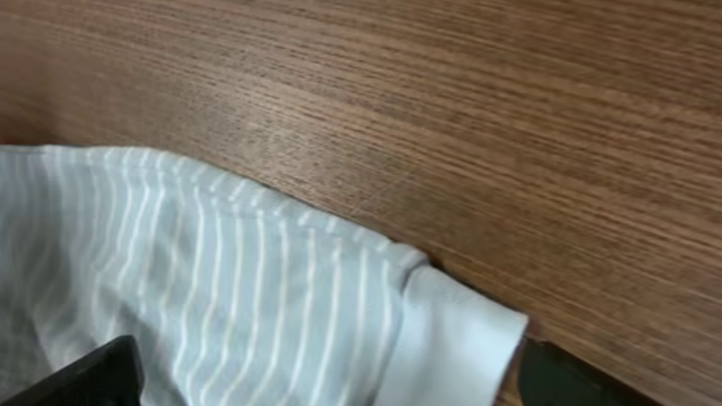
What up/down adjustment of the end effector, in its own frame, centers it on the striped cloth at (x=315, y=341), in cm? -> In the gripper's frame, the vertical correction needed to align with the striped cloth at (x=315, y=341) is 3 centimetres down.
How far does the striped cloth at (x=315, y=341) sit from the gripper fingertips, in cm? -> The distance separating the striped cloth at (x=315, y=341) from the fingertips is 5 centimetres.
